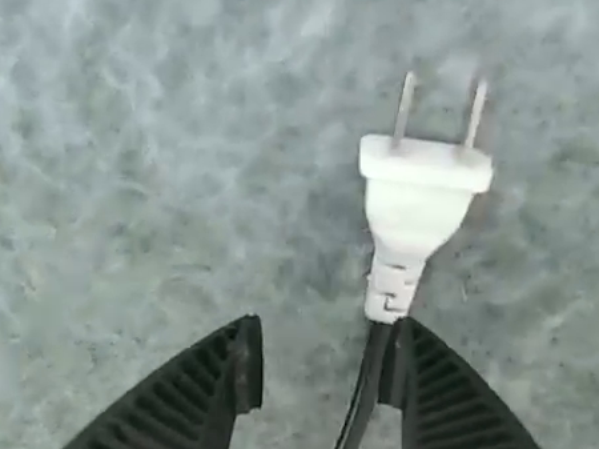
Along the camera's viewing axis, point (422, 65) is 0.113 m out.
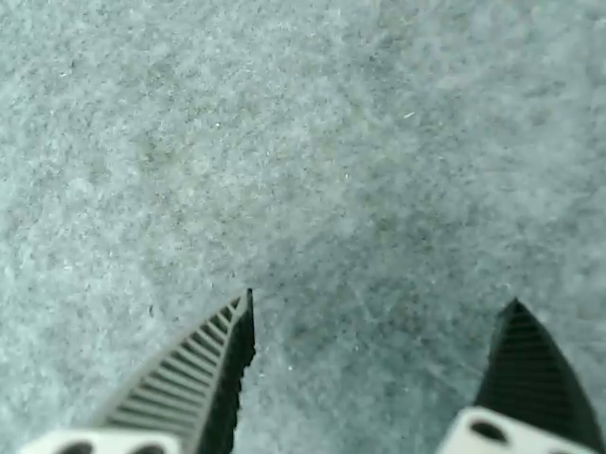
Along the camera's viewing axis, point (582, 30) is 0.142 m out.
